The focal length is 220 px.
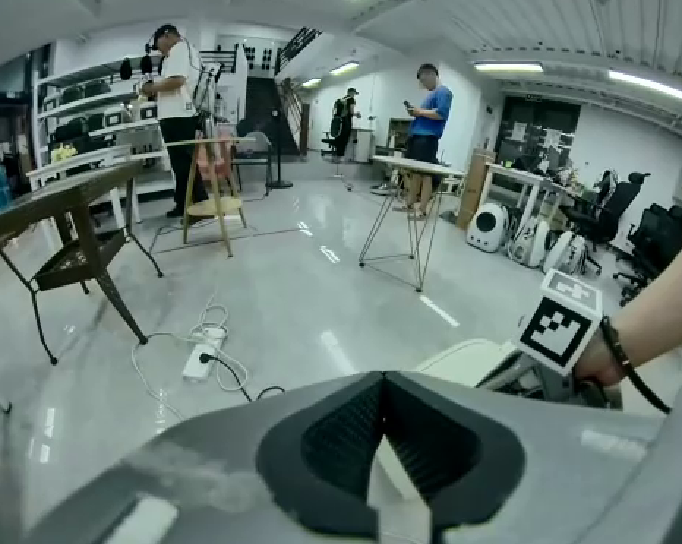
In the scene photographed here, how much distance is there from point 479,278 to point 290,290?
1.230 meters

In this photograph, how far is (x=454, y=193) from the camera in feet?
13.028

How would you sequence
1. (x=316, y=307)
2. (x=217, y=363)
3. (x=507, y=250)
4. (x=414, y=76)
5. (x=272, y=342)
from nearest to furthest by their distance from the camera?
(x=217, y=363), (x=272, y=342), (x=316, y=307), (x=507, y=250), (x=414, y=76)

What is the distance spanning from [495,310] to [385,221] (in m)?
1.392

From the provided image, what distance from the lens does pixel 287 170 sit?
3621 mm

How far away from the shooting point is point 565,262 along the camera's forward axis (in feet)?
4.015

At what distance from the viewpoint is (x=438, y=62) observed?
2.491m

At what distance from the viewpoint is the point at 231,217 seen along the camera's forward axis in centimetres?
199.7

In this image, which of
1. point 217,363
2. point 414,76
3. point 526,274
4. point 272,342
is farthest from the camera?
point 414,76

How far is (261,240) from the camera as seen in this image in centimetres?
162.6

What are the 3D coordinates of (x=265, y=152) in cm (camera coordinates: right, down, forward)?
(-103.2, -155.2, 267.6)

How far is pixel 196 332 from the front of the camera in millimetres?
858

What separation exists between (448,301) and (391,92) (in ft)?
14.443

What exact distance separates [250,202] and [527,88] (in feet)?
17.561

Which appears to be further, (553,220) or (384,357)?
(553,220)

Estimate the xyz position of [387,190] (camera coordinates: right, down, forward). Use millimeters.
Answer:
(698, -1269, 3248)

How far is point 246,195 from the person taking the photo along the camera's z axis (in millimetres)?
2713

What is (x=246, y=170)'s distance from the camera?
331.2cm

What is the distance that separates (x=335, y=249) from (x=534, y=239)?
5.464 feet

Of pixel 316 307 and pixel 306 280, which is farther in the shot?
pixel 306 280

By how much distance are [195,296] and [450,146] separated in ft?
14.042

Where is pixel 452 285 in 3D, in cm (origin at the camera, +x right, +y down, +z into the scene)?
(69.0, 9.3, 126.1)

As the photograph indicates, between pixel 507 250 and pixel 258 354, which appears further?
pixel 507 250
